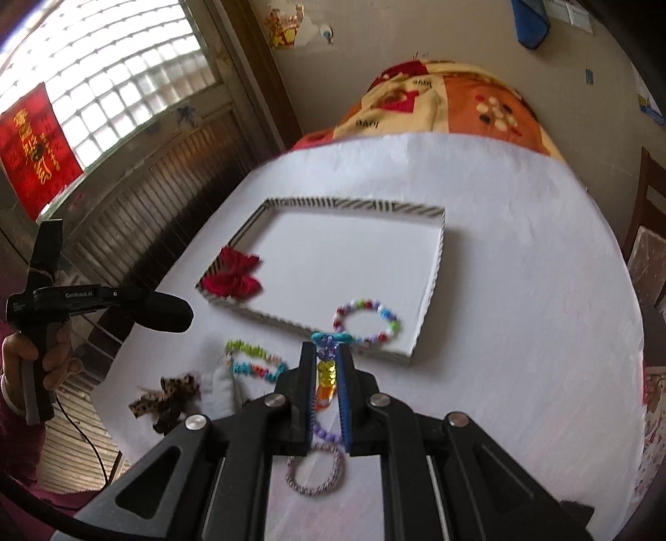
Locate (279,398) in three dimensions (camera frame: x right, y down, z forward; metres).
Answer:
(-0.013, 0.036, 0.073)

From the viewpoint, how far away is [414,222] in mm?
366

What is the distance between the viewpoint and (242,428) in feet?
0.191

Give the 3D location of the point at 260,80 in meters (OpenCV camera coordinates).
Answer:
(-0.202, -0.679, 0.630)

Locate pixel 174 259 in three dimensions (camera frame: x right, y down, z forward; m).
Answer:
(-0.393, -0.067, 0.599)

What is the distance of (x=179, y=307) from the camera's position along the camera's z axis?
264 millimetres

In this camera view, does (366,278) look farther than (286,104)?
No

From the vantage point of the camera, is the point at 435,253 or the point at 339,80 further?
the point at 339,80

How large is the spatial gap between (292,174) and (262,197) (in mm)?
86

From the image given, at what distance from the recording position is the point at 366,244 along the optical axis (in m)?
0.369

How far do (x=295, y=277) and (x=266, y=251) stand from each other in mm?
92

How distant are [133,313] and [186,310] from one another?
0.071 m

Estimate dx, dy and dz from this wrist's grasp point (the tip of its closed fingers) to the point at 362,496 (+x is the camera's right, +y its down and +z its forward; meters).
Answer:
(0.037, 0.163, 0.046)

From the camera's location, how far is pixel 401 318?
0.281 meters

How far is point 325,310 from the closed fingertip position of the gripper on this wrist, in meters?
0.189

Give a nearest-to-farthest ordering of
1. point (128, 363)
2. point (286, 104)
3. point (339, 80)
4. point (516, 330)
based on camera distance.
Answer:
1. point (516, 330)
2. point (128, 363)
3. point (339, 80)
4. point (286, 104)

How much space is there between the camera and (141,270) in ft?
1.697

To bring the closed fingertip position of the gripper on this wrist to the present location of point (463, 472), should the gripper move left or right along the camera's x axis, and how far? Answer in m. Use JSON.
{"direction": "right", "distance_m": 0.031}

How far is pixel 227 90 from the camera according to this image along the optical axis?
0.570m

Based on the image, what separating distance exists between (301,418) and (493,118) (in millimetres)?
624

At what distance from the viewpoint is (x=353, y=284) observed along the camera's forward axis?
331mm

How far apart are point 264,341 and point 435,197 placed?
1.153 ft

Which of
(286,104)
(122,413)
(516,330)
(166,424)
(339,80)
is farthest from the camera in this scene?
(286,104)

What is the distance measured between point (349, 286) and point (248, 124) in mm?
697

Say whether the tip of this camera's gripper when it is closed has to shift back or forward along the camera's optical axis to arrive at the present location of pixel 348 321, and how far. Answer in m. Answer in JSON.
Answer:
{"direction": "forward", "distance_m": 0.167}

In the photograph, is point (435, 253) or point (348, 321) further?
point (435, 253)

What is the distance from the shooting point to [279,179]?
54.8cm
